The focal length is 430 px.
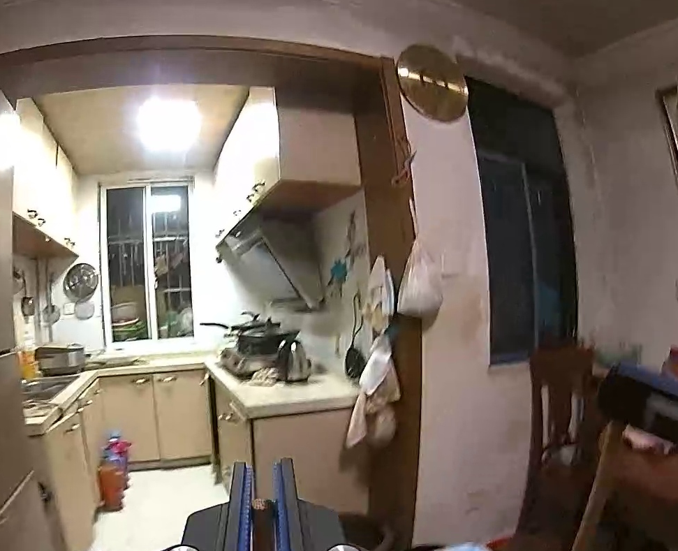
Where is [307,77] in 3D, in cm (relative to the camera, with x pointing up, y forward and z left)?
(81.3, 162.1, 9.3)

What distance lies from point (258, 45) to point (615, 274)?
2.04m

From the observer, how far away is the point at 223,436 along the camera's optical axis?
91.11 inches

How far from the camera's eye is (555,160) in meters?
2.17

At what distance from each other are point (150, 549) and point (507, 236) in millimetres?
2274

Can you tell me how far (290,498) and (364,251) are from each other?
1.81 m

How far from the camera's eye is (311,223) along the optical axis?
2414 millimetres

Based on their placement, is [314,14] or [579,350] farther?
[579,350]

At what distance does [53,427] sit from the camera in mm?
1341

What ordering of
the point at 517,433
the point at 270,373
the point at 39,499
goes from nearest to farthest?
the point at 39,499, the point at 517,433, the point at 270,373

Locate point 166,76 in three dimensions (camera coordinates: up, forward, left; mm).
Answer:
(798, 1442, 611)

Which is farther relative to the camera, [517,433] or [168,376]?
[168,376]

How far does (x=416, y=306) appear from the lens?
4.845 ft

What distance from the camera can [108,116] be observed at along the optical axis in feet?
7.14

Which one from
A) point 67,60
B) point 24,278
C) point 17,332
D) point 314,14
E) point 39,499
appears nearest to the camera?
point 39,499

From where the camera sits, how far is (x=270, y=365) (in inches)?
82.57

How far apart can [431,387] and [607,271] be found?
1351 millimetres

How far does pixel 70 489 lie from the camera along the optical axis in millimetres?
1421

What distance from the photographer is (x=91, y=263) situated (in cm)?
298.9

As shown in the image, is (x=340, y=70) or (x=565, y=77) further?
(x=565, y=77)

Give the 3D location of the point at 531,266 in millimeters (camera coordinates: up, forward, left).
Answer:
(79, 1953, -936)

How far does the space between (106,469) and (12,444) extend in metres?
1.56

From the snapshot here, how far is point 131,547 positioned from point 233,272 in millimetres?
2243
